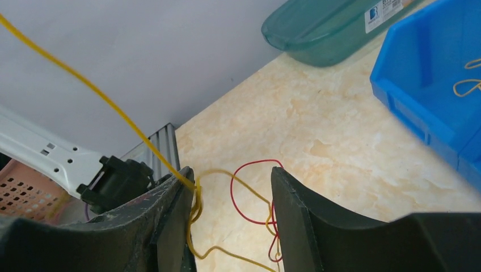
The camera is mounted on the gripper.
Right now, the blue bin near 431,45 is 31.4 cm from the gripper tips.
